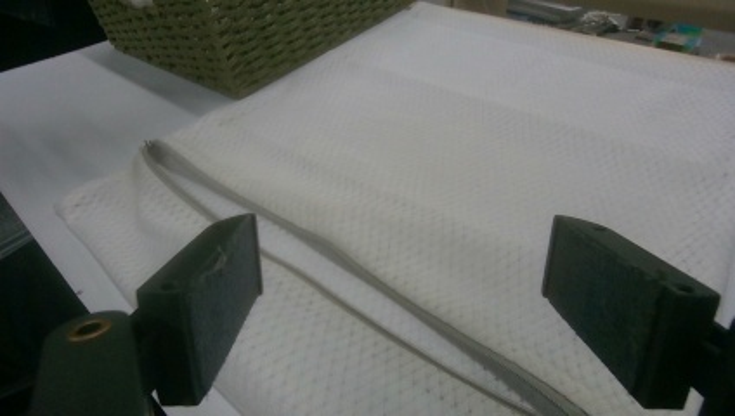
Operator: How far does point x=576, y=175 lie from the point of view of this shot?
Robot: The depth is 10.7 in.
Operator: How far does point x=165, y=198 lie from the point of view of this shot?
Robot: The depth is 11.0 in.
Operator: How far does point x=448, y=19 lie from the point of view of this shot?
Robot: The depth is 18.9 in.
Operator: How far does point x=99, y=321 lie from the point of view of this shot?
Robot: The depth is 2.4 in.
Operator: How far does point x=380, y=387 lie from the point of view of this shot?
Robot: The depth is 6.9 in.
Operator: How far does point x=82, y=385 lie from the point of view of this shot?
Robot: The depth is 1.9 in.
